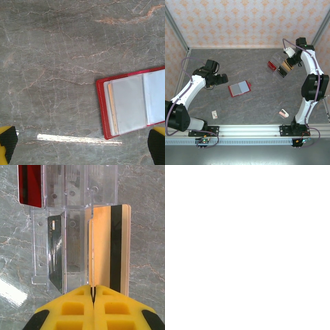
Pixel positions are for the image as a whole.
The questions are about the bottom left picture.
gripper move toward the red card at x=29, y=176: Left 0.07 meters, up 0.06 meters and forward 0.12 meters.
fingertips to the tray at x=74, y=191 along approach axis: 0.16 meters.
planar gripper move to the tray at x=74, y=191: Left 0.03 meters and up 0.04 meters.
